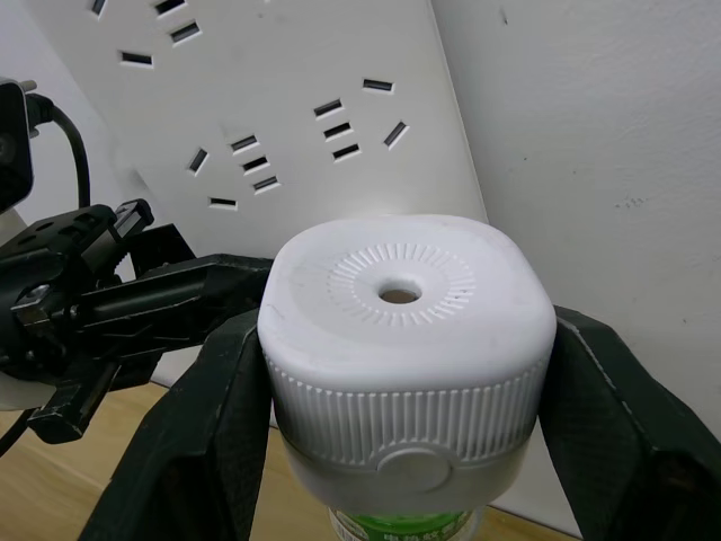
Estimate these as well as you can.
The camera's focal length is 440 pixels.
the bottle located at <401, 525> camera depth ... 9.2cm.
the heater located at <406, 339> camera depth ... 7.2cm.
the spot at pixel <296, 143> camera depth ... 11.4cm.
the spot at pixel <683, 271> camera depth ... 15.1cm.
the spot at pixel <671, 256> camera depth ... 14.9cm.
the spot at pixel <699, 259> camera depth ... 14.6cm.
